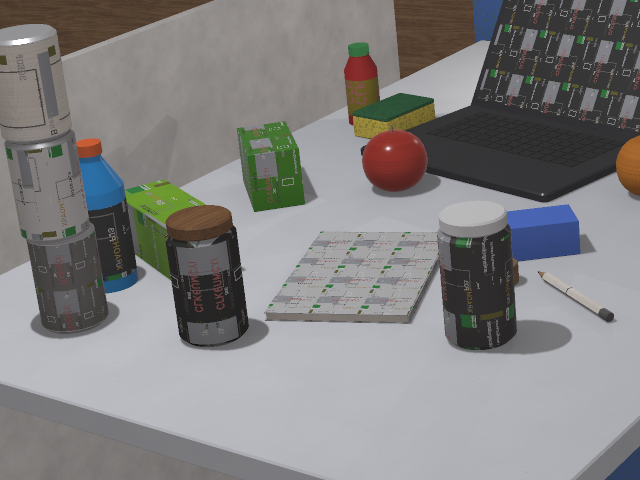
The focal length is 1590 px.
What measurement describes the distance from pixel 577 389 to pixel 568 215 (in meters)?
0.348

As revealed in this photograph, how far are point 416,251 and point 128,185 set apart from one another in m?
0.657

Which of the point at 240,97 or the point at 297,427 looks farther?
the point at 240,97

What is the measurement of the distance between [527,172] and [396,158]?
0.171 metres

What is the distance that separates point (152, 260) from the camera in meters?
1.883

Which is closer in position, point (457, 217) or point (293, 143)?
point (457, 217)

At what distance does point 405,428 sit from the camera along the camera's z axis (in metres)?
1.457

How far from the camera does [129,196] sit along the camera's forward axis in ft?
6.323

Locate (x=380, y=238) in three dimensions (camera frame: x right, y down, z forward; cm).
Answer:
(7.1, -0.2, 187.4)

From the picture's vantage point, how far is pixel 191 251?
1.619 metres

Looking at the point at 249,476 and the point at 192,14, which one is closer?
the point at 249,476

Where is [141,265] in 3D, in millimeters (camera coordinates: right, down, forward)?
(-213, 30, 1899)

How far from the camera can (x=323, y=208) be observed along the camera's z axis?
2.017m

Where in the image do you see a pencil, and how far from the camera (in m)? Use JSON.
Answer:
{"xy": [577, 296], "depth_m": 1.667}

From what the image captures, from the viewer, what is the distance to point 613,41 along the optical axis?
2.166m

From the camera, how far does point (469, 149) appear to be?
7.010 feet

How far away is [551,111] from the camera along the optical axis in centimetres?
221.6

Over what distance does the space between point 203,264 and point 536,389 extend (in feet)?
1.194
